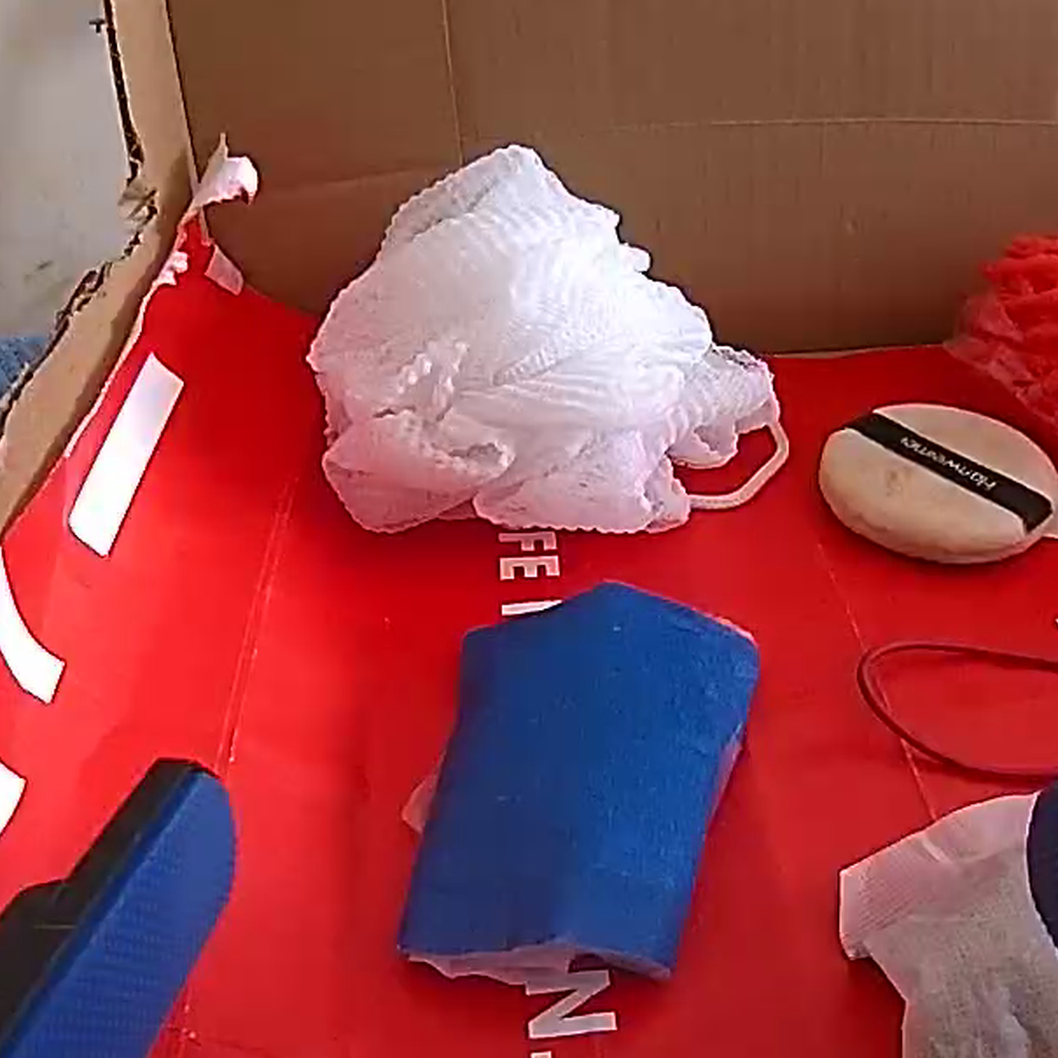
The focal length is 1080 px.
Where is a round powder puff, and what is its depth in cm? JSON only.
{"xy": [943, 487], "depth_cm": 22.7}
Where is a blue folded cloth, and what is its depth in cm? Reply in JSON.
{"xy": [584, 784], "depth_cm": 15.9}
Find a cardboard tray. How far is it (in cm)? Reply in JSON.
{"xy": [777, 67], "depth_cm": 25.5}
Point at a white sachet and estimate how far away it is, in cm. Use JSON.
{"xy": [987, 1011], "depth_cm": 12.4}
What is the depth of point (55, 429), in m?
0.166
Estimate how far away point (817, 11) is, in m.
0.247
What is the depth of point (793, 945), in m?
0.149
